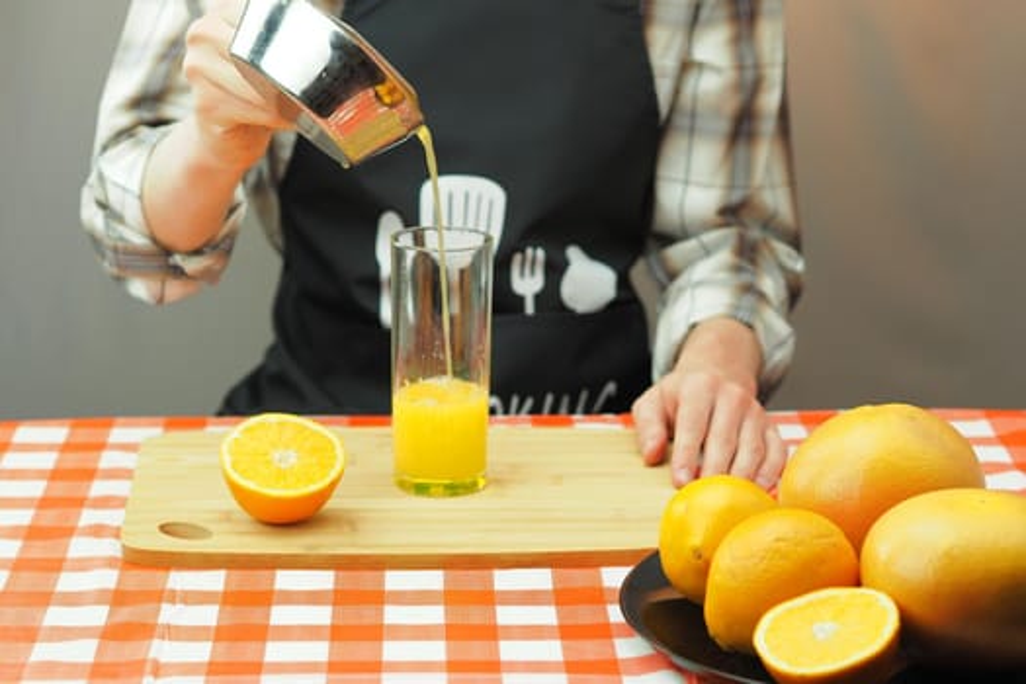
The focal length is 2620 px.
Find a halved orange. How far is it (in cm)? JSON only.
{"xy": [282, 466], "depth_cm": 157.6}
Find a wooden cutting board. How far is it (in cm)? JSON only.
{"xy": [399, 524], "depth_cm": 158.0}
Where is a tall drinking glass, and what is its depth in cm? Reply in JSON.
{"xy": [440, 360], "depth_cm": 163.6}
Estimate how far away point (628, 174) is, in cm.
202.8
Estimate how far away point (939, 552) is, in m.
1.324
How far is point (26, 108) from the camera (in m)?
2.411
